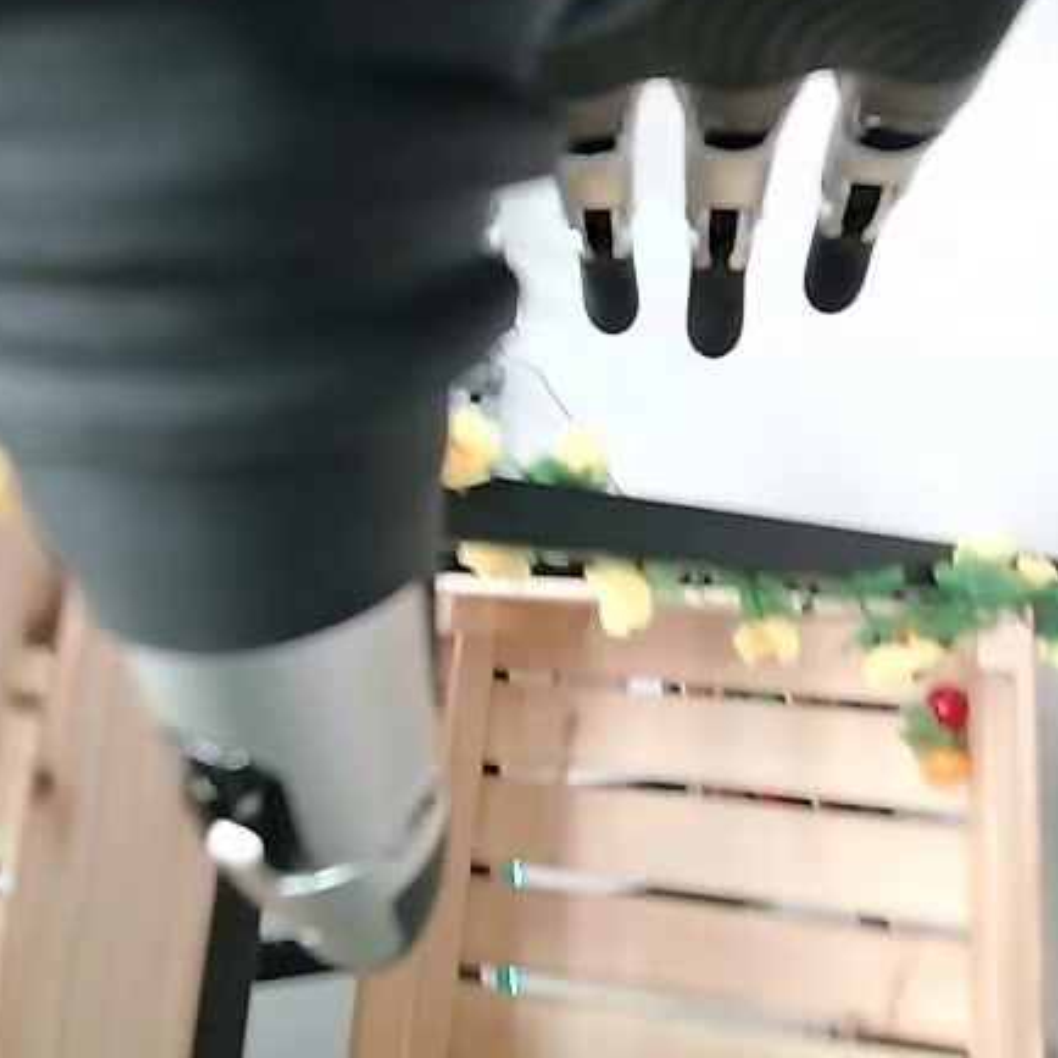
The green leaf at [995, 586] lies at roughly 447 millimetres from the camera.
